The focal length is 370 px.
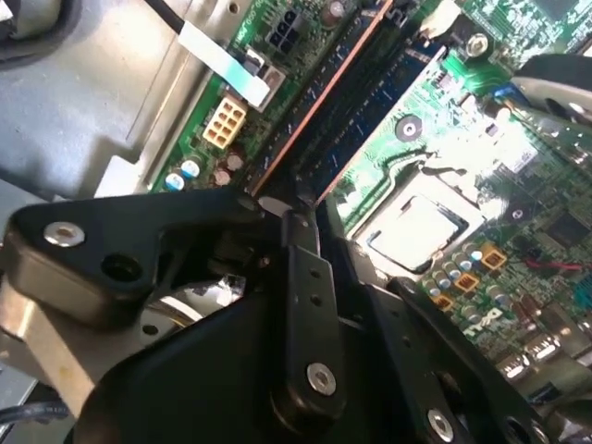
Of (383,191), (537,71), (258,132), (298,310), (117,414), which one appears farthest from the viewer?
(383,191)

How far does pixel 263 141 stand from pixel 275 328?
9.5cm

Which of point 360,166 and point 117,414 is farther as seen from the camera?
point 360,166

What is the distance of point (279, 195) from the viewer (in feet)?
0.460

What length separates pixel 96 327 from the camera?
6.6cm

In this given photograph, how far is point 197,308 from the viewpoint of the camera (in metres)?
0.217

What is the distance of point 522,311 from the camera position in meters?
0.216

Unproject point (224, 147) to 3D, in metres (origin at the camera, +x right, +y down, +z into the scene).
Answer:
(-0.029, -0.031, 0.153)

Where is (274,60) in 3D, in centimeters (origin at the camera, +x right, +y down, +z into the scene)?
(-0.8, -6.2, 14.0)

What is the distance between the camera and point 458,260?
0.191 m

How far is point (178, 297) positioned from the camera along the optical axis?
0.212 metres

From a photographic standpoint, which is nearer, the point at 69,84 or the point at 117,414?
the point at 117,414

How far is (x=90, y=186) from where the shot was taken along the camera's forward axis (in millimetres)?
186

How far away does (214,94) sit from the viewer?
0.149 metres

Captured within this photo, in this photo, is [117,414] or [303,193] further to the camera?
[303,193]

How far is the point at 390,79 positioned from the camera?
0.132 meters

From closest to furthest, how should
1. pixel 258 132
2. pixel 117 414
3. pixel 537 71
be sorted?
pixel 117 414 → pixel 537 71 → pixel 258 132

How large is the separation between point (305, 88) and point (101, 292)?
0.359 feet

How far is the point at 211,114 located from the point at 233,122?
0.013m

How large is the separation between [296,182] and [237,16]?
70 millimetres

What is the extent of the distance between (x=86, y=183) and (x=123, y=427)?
0.547ft

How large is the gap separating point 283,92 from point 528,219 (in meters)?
0.138

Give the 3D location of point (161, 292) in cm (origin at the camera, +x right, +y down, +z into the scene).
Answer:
(-3.4, 1.8, 9.3)
